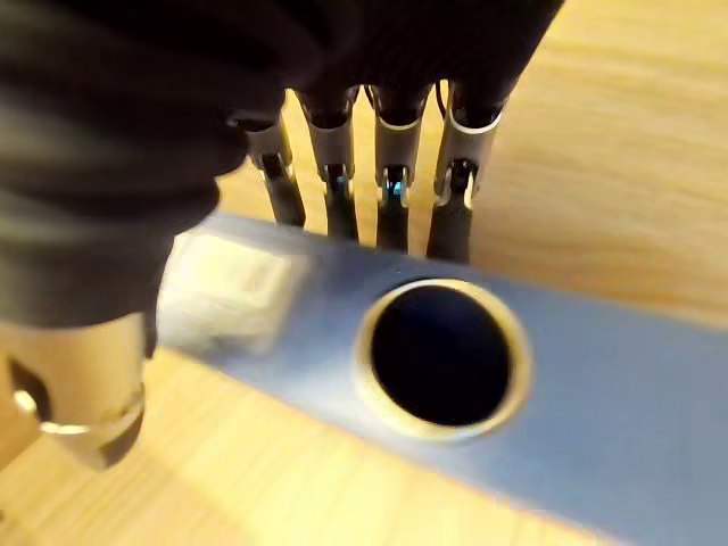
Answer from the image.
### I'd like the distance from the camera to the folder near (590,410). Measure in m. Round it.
0.09

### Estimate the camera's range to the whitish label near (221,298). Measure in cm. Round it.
14

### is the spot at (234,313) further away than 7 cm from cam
yes

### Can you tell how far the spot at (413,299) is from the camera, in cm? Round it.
10

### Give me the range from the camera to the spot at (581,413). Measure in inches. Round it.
4

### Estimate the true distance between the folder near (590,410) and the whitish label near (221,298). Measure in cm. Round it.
13

